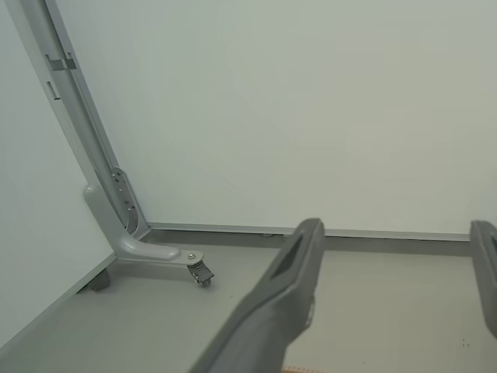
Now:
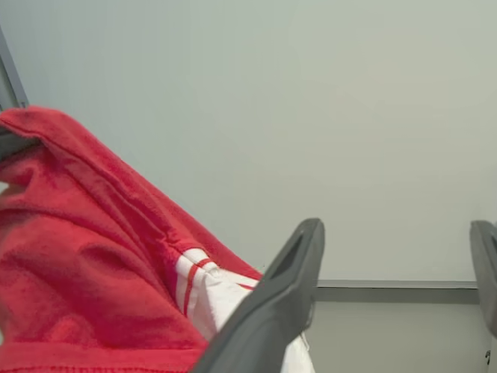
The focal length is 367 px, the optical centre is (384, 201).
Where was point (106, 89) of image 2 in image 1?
[148, 39]
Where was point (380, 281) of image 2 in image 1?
[407, 232]
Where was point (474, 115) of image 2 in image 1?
out of view
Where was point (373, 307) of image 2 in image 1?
[399, 257]
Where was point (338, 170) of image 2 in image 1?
[370, 122]
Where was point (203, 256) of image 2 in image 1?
moved
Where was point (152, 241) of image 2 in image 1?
moved
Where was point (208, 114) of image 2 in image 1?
[246, 65]
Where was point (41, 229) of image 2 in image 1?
moved
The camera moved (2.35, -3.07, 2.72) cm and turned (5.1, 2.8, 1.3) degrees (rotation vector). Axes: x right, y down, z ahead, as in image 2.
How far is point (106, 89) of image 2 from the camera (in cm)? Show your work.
Match in image 1: (148, 39)
Lens distortion: too large to triangulate
Depth by eye ≈ 68.5 cm
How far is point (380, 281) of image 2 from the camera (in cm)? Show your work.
Match in image 1: (407, 232)
Lens distortion: small
Corrected for the turn = (407, 232) rotated by (-5.1, -2.8, -1.3) degrees = (390, 265)
Disparity in y = 265 − 281 = -16 px
Pixels from centre = 265 − 201 = 64 px
Depth = (focal length × move down − pixels from centre × move ahead) ÷ disparity = (367 × (-3.07) − 64 × 2.72) ÷ (-16) = (-1126.69 − 174.08) ÷ (-16) = -1300.77 ÷ (-16) = 81.3 cm
